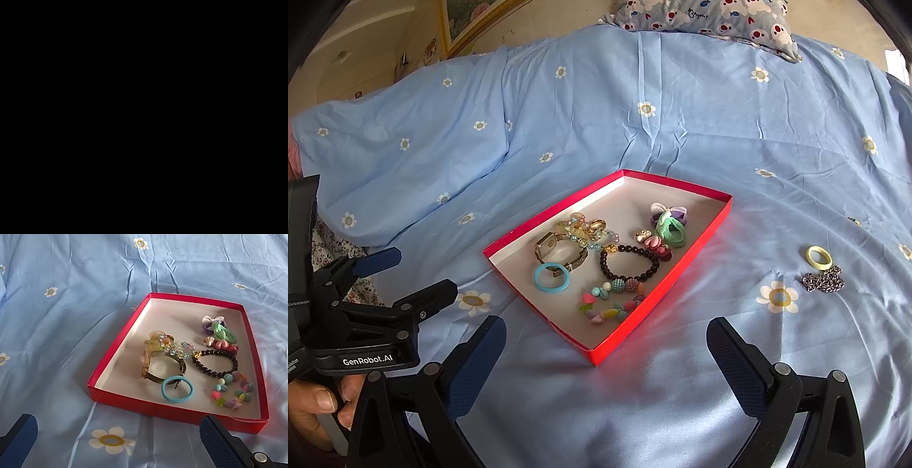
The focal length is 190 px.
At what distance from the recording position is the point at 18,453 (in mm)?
68

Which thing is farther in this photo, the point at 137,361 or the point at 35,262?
the point at 35,262

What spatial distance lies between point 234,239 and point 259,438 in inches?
25.03

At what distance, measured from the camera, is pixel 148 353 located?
0.890 ft

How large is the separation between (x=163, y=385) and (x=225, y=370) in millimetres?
101

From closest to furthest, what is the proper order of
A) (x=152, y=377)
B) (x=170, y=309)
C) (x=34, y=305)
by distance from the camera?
(x=152, y=377), (x=170, y=309), (x=34, y=305)

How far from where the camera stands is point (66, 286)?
567 millimetres

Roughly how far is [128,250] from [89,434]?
21.21 inches

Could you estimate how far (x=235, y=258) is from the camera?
54.4 centimetres

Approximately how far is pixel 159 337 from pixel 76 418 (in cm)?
16.2

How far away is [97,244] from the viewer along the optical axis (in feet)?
1.790

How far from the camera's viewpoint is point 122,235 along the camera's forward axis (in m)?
0.533

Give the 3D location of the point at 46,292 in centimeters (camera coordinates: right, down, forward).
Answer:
(-31.7, -20.0, 56.2)

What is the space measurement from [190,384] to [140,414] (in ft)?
0.239

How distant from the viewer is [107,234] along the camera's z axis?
0.534m

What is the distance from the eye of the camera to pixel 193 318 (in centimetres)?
38.2

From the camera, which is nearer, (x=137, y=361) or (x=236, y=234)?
(x=137, y=361)

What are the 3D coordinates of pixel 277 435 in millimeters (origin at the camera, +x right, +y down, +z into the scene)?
(153, 90, 165)

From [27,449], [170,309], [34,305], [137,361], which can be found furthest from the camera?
[34,305]

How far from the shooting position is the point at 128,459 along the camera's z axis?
15.8 cm

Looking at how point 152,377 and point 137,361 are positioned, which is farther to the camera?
point 137,361

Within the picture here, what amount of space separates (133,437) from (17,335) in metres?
0.384

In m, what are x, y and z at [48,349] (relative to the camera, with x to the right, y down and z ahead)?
(-0.183, -0.004, 0.343)
